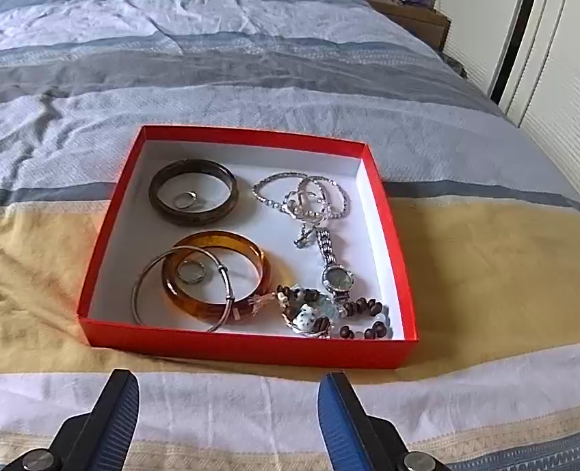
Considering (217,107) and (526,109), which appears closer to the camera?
(217,107)

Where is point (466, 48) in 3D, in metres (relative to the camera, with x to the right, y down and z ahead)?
(0.767, -0.792, 1.557)

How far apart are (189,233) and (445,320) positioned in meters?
0.205

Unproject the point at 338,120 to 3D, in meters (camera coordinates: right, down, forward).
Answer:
(0.057, -0.130, 0.465)

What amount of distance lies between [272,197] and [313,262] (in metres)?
0.077

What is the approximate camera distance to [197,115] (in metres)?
0.440

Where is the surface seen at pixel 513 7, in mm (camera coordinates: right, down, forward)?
(847, -841, 1226)

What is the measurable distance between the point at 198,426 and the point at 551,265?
1.146ft

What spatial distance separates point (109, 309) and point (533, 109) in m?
1.481

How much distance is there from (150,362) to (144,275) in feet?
0.237

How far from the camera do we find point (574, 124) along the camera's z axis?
3.508 feet

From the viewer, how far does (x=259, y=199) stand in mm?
359

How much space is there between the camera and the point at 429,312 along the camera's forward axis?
0.979 feet

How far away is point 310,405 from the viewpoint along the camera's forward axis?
226mm

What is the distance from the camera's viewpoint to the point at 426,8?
1662mm

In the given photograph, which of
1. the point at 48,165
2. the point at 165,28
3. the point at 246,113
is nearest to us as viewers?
the point at 48,165

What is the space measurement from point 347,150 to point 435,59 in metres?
0.523

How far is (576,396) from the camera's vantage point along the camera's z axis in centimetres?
25.5

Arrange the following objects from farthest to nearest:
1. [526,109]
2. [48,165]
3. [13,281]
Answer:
[526,109] > [48,165] > [13,281]

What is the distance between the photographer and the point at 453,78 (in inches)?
26.68

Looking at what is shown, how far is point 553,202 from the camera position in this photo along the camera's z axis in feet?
1.469

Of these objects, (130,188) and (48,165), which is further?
(48,165)

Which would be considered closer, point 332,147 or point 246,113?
point 332,147
